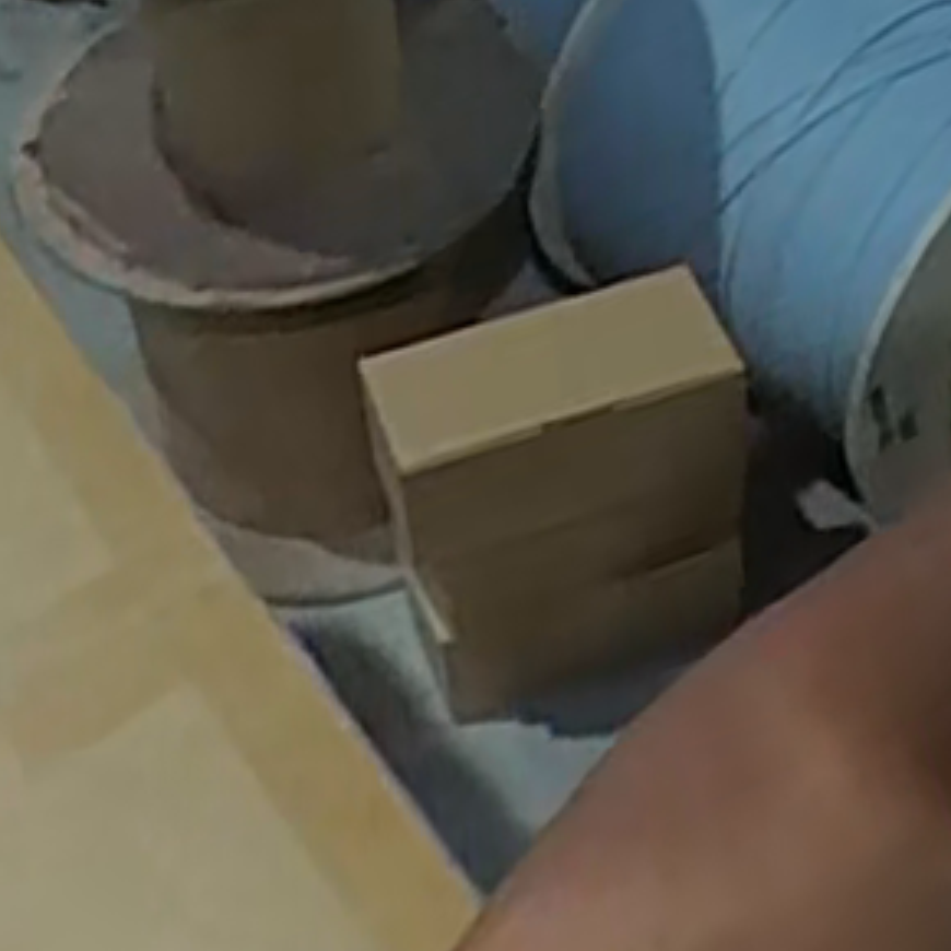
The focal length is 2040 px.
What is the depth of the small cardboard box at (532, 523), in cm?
128.4
